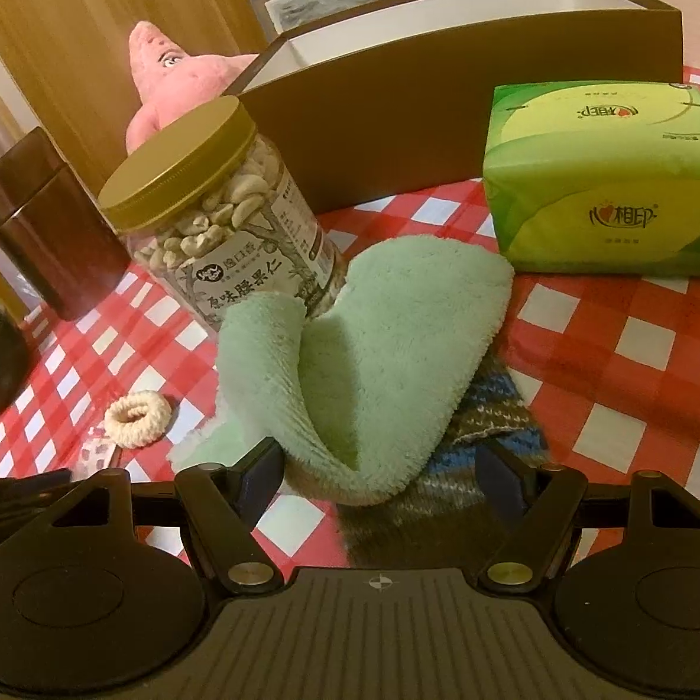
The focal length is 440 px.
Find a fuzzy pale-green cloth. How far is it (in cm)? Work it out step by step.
Pixel: (359, 389)
Edge pixels: (225, 318), (456, 408)
Apparent size = sqrt((456 - 225)^2 + (408 - 318)^2) = 248 px
Real size: about 10.1 cm
Depth = focal length * real size / apparent size = 440 * 10.1 / 248 = 17.9 cm
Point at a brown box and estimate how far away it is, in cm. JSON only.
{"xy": [372, 100], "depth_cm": 26.5}
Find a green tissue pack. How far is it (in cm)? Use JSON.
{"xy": [602, 175], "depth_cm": 17.0}
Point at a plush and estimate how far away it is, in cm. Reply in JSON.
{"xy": [175, 82], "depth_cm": 39.9}
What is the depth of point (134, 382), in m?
0.296
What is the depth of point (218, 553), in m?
0.061
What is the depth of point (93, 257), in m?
0.382
